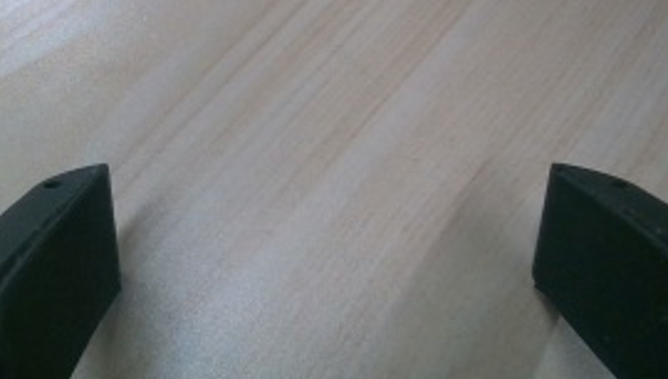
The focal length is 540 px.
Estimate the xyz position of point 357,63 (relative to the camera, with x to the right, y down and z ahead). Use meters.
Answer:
(0.005, -0.030, 0.127)

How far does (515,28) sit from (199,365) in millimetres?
107

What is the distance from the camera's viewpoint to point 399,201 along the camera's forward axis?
11.2 cm

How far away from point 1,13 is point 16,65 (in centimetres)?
1.8

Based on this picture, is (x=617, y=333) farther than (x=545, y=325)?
No

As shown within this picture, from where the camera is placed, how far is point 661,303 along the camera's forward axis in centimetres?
6.9

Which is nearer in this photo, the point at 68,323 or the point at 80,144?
the point at 68,323

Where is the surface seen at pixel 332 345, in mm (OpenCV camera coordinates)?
(-1, 28, 98)

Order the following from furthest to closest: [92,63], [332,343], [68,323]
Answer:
[92,63], [332,343], [68,323]

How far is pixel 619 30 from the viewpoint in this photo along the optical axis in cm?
13.9

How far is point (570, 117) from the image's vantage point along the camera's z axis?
126mm

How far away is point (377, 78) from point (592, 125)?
49 millimetres

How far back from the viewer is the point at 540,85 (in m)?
0.13

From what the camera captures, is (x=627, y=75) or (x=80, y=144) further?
(x=627, y=75)

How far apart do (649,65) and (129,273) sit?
0.418ft

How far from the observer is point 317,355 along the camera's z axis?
9.7 centimetres

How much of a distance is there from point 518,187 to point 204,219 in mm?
65

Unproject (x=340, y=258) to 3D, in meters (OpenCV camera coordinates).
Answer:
(0.001, 0.013, 0.105)

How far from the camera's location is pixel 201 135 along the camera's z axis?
11.4cm

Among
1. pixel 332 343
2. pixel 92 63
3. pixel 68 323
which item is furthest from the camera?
pixel 92 63

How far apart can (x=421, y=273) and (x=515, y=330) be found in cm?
1.9

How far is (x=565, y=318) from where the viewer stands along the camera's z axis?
0.347 feet

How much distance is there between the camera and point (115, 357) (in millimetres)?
93
